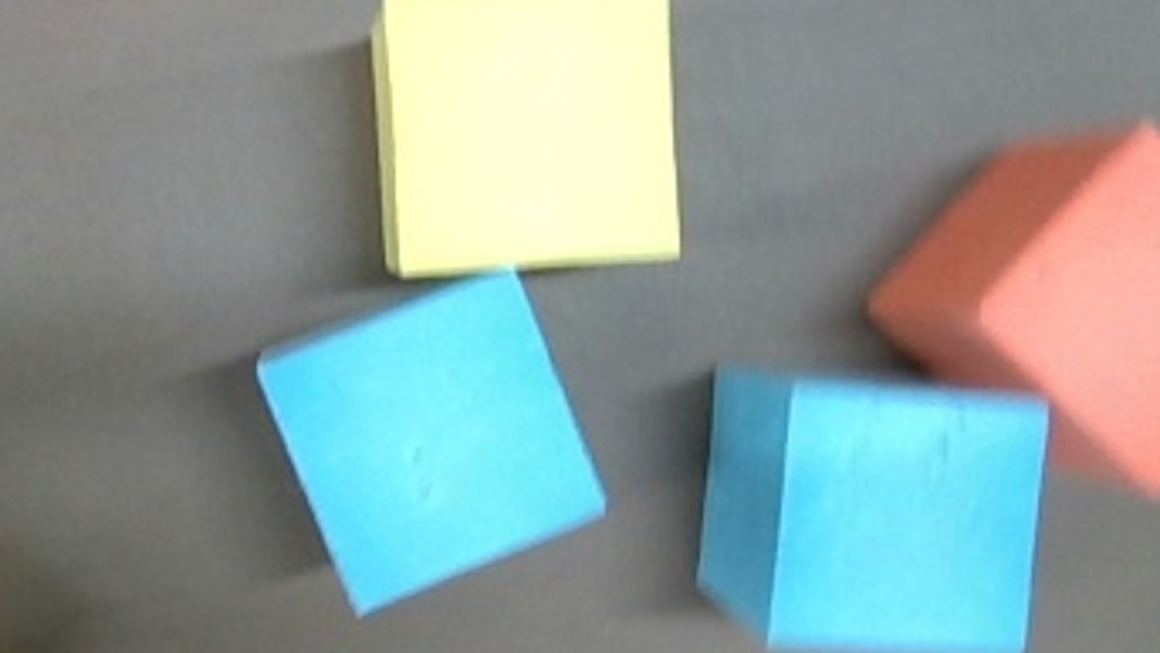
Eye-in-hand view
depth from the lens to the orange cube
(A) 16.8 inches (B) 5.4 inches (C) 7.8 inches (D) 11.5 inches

D

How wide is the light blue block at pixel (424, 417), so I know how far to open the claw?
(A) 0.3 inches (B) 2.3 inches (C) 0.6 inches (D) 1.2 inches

B

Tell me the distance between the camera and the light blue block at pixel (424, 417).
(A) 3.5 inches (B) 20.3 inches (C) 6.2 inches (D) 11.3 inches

D

